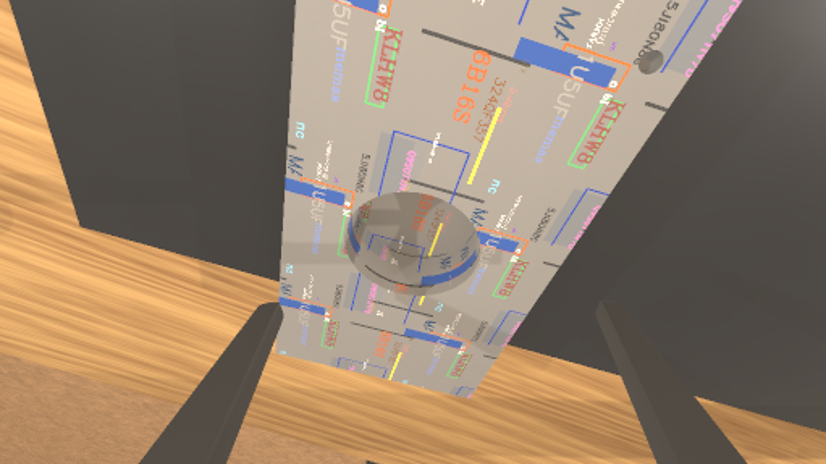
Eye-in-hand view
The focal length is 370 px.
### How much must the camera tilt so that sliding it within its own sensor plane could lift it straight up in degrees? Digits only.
50

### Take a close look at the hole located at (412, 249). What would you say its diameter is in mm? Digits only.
53

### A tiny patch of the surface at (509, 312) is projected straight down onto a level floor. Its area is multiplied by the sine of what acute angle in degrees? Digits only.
90

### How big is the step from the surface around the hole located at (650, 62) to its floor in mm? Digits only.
4

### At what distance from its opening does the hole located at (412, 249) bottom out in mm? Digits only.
24

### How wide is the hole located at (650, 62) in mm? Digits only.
6

